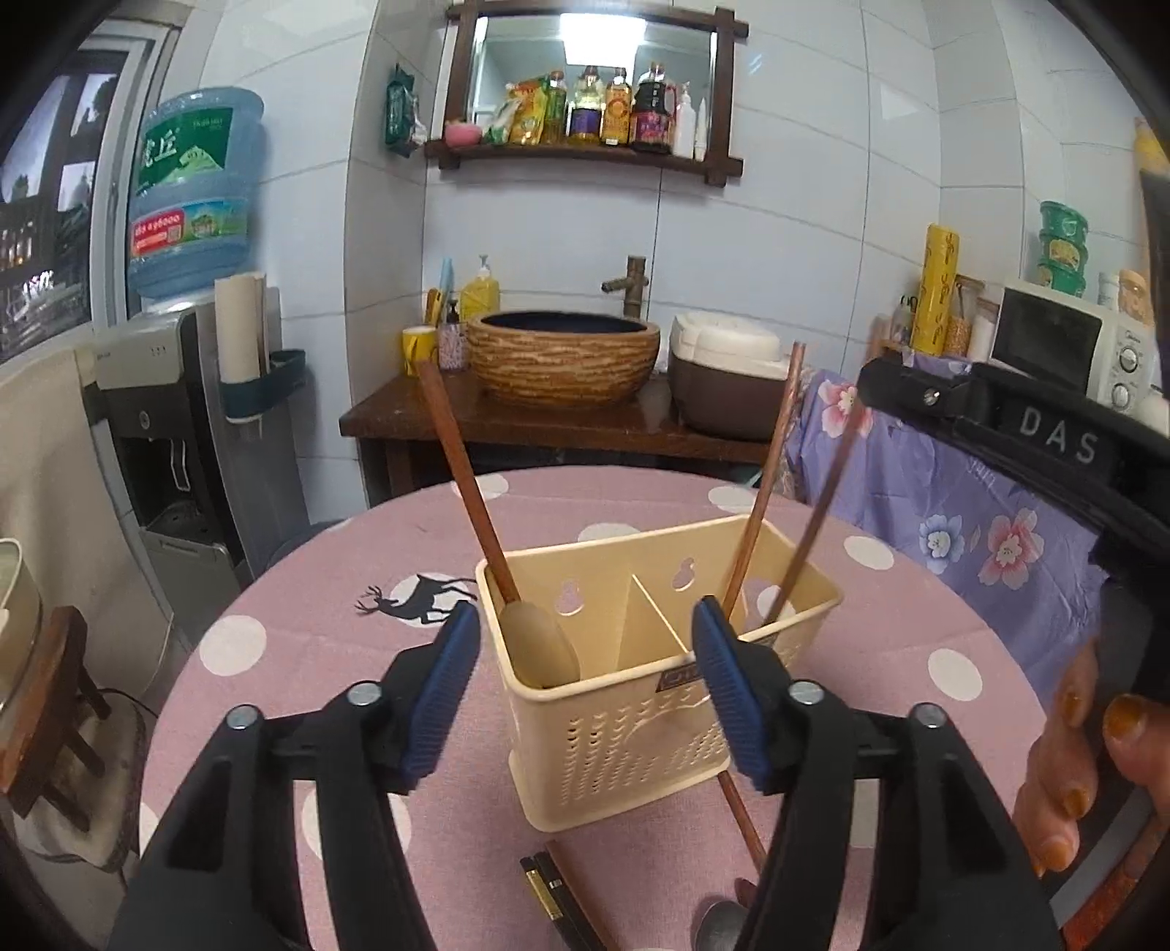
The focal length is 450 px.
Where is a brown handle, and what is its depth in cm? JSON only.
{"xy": [739, 811], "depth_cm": 20.9}
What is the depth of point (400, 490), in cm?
82.5
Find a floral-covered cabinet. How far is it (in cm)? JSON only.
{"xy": [942, 497], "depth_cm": 77.2}
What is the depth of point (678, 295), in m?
1.056
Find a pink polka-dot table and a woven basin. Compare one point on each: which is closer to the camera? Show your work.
Pink polka-dot table: pixel (308, 607), depth: about 32.9 cm
Woven basin: pixel (562, 359), depth: about 71.4 cm
Compare the depths: 32.9 < 71.4
Answer: pink polka-dot table
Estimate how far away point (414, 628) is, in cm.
33.0
